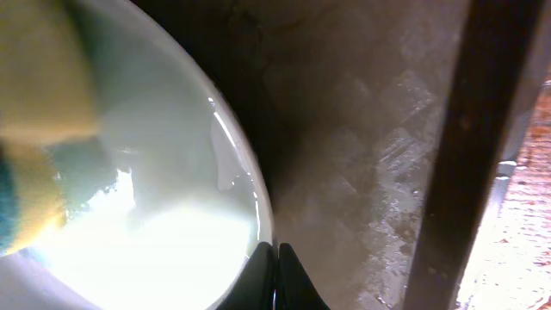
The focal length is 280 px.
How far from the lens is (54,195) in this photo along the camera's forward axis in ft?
0.424

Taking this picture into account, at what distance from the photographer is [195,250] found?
0.124 meters

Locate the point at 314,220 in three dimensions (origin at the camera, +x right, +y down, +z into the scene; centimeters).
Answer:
(1.7, 2.6, 11.2)

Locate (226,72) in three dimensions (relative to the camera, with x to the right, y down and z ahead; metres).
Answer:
(-0.017, -0.030, 0.102)

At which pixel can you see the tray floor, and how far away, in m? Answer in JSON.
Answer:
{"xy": [362, 129], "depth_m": 0.097}

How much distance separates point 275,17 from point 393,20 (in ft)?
0.121

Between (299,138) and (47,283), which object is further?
(47,283)

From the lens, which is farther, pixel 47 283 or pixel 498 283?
pixel 47 283

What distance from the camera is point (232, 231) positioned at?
0.118 m

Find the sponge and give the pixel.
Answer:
(30, 95)

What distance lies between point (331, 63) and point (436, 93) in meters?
0.034

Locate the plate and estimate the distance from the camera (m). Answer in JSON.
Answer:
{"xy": [129, 198], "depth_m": 0.125}

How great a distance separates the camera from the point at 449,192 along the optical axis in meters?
0.096

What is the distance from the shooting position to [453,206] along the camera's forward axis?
97mm

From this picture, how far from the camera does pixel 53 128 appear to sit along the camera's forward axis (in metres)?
0.118

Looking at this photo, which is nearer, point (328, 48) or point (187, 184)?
point (328, 48)

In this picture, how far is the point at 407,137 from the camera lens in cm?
9.4

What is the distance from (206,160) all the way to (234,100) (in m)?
0.026

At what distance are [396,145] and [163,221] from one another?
0.101 m

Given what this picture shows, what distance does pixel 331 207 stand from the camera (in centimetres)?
10.8
